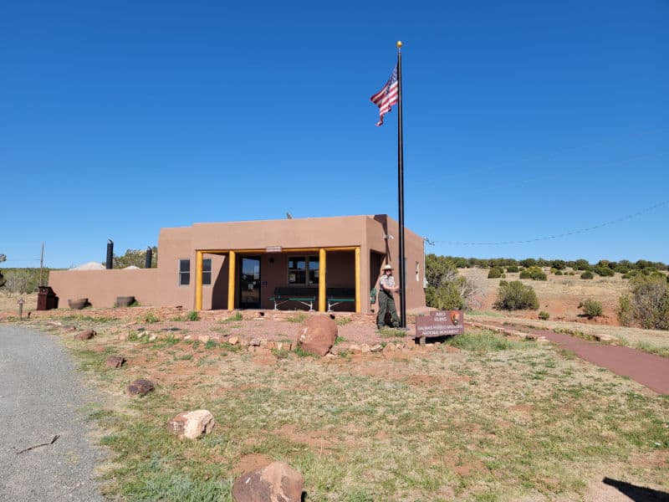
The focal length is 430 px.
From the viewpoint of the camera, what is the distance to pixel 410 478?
3637 mm

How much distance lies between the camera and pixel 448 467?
387cm

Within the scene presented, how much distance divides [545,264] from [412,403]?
61160 mm

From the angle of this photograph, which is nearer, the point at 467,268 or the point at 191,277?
the point at 191,277

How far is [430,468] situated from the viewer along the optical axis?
12.6ft

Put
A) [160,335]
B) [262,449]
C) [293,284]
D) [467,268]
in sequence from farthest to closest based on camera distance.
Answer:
[467,268], [293,284], [160,335], [262,449]

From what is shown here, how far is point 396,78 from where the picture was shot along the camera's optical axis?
1271cm

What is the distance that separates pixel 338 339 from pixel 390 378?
3.00m

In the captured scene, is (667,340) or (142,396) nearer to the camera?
(142,396)

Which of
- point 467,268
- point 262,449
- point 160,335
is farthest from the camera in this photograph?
point 467,268

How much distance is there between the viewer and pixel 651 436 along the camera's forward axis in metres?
4.58

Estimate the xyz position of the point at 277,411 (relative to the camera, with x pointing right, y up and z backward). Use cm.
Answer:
(-71, -200, -540)

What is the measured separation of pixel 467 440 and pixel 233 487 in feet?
8.02

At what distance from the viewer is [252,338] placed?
9969 millimetres

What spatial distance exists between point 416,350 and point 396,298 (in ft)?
28.6

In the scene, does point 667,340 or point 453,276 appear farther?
point 453,276

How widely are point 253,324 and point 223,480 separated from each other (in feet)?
33.5

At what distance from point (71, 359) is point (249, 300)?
10583 millimetres

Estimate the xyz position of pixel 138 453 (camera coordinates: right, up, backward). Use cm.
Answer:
(-179, -185, -396)

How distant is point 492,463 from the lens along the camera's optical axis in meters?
3.91

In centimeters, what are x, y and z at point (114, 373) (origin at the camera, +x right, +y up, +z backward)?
(-367, -204, -721)

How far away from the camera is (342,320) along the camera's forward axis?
13.8 m

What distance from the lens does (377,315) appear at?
1331 centimetres
